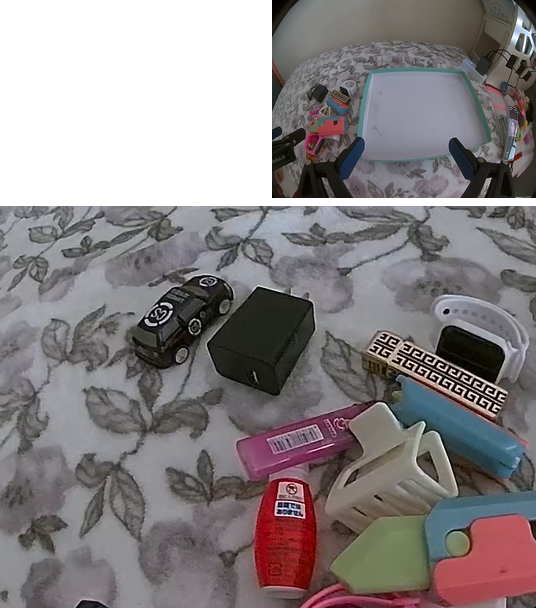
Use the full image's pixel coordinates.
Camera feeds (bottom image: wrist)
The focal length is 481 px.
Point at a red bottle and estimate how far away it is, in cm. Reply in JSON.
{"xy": [286, 536], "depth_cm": 20.9}
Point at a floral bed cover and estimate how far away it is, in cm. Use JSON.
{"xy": [8, 479], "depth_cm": 25.8}
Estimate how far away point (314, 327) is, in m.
0.279
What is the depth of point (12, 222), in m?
0.395
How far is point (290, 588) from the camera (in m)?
0.200
